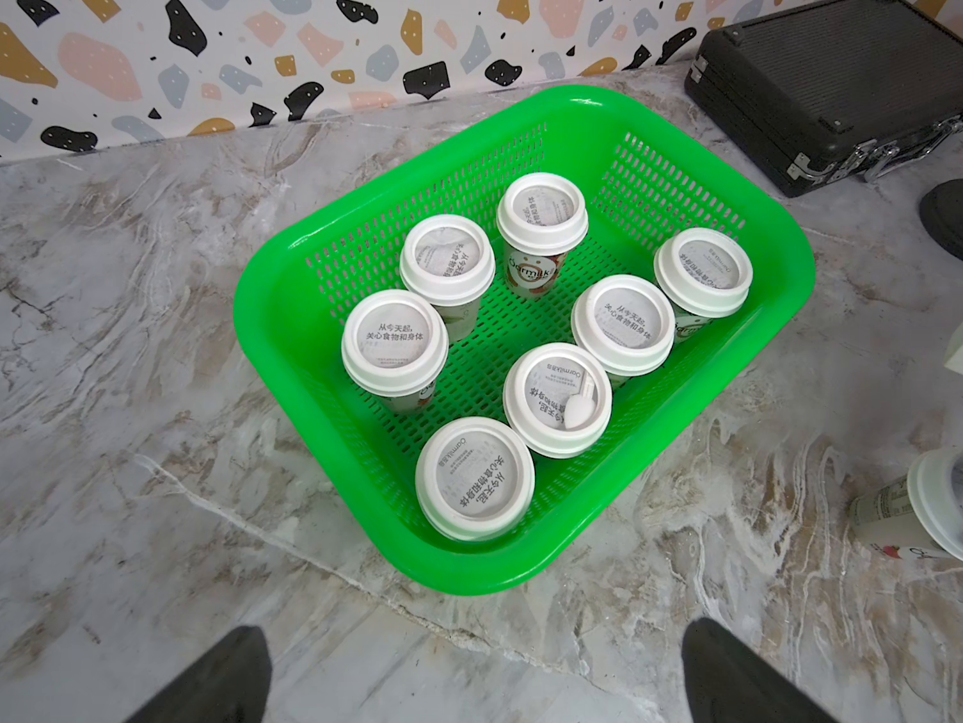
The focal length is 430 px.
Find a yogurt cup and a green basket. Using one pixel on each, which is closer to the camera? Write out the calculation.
Yogurt cup: pixel (393, 344), depth ~ 29.1 cm
Green basket: pixel (654, 184), depth ~ 38.5 cm
Comparison: 29.1 < 38.5
Closer to the camera: yogurt cup
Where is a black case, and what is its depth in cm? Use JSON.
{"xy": [837, 86], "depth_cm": 46.1}
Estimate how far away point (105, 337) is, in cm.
36.6
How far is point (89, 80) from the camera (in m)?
0.43
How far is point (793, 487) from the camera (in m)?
0.35
